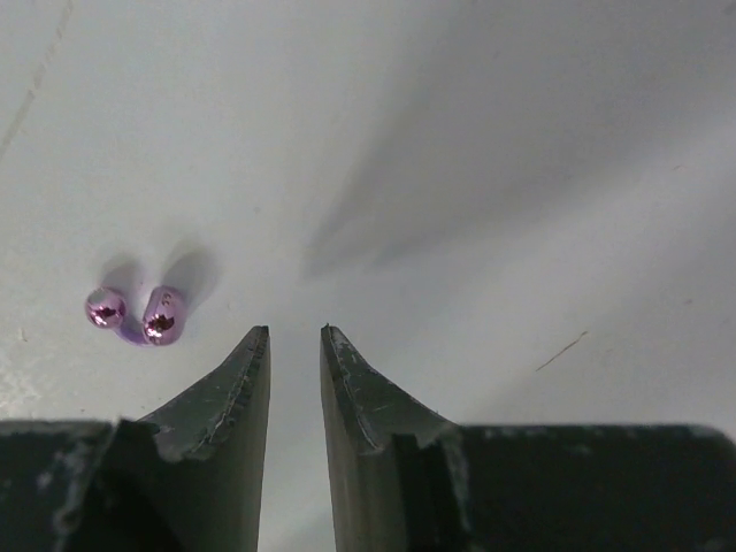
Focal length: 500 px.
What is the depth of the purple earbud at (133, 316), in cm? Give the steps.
True size ≈ 3.0 cm
Opposite edges: (86, 316), (185, 316)
Size in the image = 185 - 86 = 99 px
Depth = focal length · true size / size in the image = 500 · 3.0 / 99 = 15.2 cm
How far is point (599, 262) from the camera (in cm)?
18.0
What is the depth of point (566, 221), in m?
0.169
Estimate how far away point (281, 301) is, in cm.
16.8
